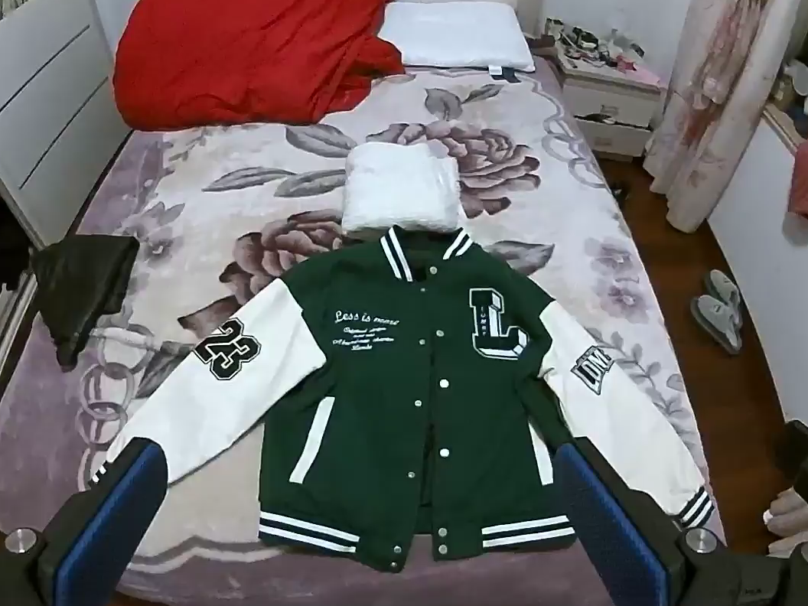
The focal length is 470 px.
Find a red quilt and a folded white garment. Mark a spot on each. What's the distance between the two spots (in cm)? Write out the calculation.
Red quilt: pixel (248, 36), depth ≈ 118.0 cm
Folded white garment: pixel (405, 189), depth ≈ 91.6 cm
Difference in the image plane ≈ 68.4 cm
Depth difference = 118.0 - 91.6 = 26.4 cm
Straight-line distance = √(difference in the image plane² + depth difference²) = √(68.4² + 26.4²) = 73.3 cm
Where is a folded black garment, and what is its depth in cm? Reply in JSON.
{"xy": [87, 281], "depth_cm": 88.3}
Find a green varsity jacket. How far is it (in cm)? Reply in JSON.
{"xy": [401, 389], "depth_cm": 72.5}
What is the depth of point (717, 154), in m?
1.214
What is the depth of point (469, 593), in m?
0.576
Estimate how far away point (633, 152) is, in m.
1.684
